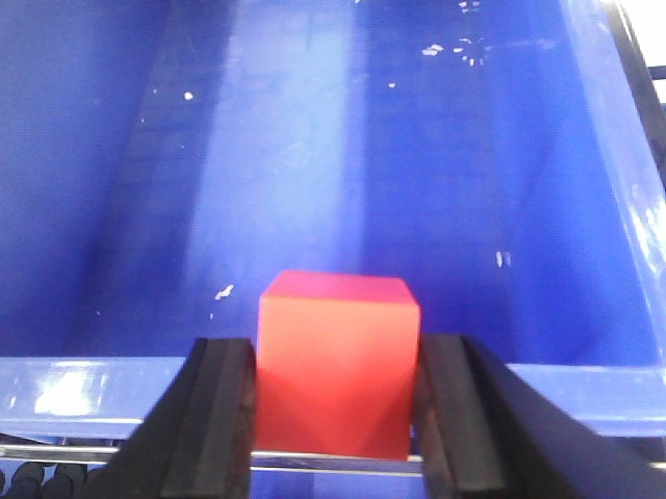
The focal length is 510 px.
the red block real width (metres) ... 0.031
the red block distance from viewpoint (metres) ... 0.102
